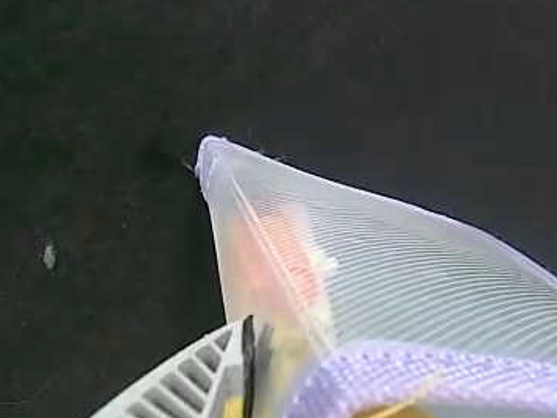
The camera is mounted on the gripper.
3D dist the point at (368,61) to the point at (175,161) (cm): 11
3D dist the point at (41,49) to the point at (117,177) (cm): 6
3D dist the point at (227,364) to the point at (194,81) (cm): 21
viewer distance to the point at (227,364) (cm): 13
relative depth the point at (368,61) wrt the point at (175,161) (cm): 5
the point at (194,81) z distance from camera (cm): 31
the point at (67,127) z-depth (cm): 29
